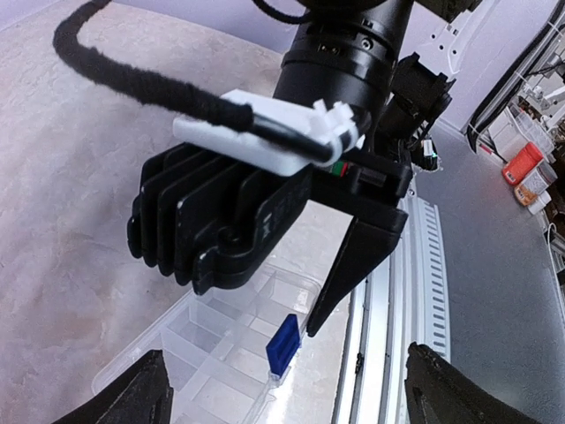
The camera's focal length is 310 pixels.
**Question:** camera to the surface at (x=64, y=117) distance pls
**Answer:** ~28.9 centimeters

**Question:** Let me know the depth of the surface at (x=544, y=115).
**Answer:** ~87.1 centimeters

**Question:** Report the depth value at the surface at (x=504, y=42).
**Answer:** ~47.4 centimeters

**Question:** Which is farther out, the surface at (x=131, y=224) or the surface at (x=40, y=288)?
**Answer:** the surface at (x=40, y=288)

